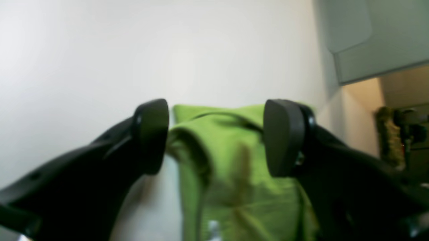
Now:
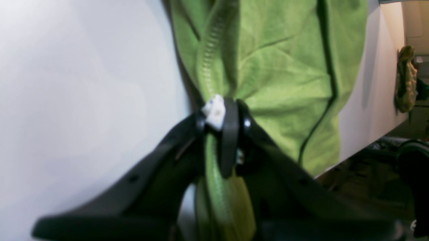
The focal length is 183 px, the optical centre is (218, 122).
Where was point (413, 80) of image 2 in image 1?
[396, 137]
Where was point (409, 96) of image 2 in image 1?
[395, 153]
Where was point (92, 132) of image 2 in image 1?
out of view
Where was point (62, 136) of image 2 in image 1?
out of view
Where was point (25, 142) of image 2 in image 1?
out of view
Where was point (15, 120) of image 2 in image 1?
out of view
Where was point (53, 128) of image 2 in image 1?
out of view
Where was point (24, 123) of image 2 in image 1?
out of view
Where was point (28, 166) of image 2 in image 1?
out of view
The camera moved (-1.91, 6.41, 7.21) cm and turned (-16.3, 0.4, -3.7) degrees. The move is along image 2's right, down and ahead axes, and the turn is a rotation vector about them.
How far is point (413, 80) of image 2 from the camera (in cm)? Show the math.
In image 1: (396, 137)
Lens distortion: too large to triangulate
Depth by eye ≈ 75.8 cm
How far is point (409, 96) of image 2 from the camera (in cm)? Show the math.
In image 1: (395, 153)
Lens distortion: too large to triangulate
Depth by eye ≈ 73.9 cm
